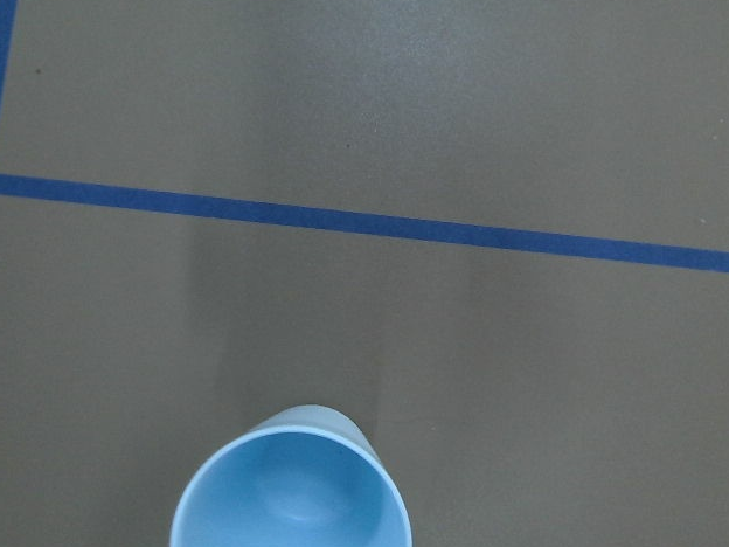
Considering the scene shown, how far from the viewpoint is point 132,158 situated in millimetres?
236

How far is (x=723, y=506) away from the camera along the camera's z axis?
0.244 meters

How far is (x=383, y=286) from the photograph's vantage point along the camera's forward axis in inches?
9.41

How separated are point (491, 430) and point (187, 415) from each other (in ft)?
0.439

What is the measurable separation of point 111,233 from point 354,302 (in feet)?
0.362

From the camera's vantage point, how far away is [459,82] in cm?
24.2

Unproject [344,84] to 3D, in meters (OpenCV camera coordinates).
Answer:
(-0.009, -0.084, 0.240)

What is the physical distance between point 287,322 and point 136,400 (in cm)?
7.4

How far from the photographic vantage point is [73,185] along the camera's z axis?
23.4 cm

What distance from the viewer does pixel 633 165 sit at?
0.245 metres

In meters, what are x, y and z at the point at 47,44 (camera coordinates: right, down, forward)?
(-0.140, -0.101, 0.235)

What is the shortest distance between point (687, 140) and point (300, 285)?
188mm

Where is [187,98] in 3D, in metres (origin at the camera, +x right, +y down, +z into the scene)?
(-0.078, -0.077, 0.237)

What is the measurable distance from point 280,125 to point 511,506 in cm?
19.7

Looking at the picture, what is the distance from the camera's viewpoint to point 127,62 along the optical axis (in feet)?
0.775

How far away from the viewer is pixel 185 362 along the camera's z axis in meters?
0.235

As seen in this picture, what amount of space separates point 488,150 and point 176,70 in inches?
5.63

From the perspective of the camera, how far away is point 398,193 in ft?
0.788
